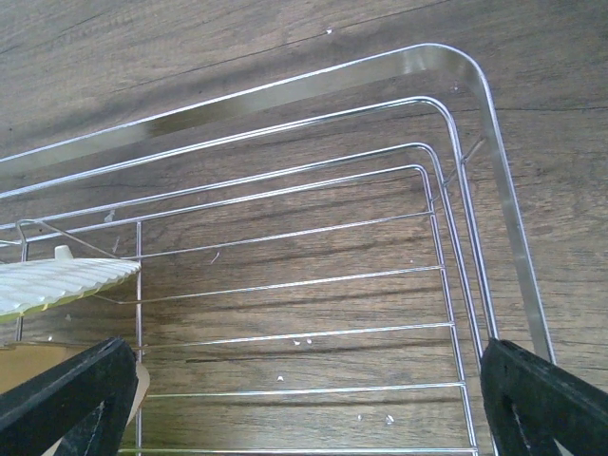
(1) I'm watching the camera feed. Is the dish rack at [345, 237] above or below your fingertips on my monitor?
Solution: above
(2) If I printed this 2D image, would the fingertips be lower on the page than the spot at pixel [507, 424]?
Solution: no
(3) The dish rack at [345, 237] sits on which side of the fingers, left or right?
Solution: right
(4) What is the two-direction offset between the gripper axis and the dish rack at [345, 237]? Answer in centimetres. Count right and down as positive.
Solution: 2.5, 3.7
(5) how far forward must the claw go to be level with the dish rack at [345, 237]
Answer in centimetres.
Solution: 14.6
